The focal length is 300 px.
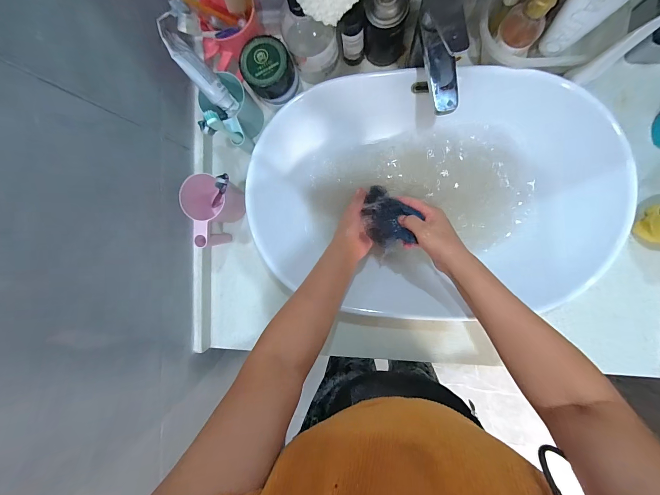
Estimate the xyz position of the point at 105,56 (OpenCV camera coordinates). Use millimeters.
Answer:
(-272, -232, 364)

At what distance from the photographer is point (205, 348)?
0.574 meters

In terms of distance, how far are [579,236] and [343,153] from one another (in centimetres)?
41.8

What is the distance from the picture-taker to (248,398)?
29.3cm

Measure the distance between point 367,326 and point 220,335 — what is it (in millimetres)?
288

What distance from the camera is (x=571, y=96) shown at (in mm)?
445

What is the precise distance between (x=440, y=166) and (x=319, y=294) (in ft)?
1.125

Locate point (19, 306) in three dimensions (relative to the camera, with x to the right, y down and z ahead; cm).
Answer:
(-29.3, 5.6, 28.2)

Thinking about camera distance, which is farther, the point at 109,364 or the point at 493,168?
the point at 493,168

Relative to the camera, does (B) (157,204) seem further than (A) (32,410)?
Yes

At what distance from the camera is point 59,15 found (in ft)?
1.016

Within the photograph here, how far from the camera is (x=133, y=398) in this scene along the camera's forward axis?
0.403m

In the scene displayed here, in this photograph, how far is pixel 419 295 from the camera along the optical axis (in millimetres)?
534

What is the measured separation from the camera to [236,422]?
269 mm

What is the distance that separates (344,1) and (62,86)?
0.981ft

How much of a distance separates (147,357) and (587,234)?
700mm

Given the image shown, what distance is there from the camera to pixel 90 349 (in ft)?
1.130

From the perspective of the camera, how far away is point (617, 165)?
432 mm

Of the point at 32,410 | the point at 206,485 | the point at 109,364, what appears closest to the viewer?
the point at 206,485

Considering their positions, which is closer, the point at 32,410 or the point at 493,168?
the point at 32,410

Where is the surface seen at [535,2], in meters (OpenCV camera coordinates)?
(0.300, -0.357, 0.437)

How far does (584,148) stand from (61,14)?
0.689 metres

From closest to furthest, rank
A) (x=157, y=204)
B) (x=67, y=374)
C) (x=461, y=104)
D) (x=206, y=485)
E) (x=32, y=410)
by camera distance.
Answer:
(x=206, y=485), (x=32, y=410), (x=67, y=374), (x=157, y=204), (x=461, y=104)
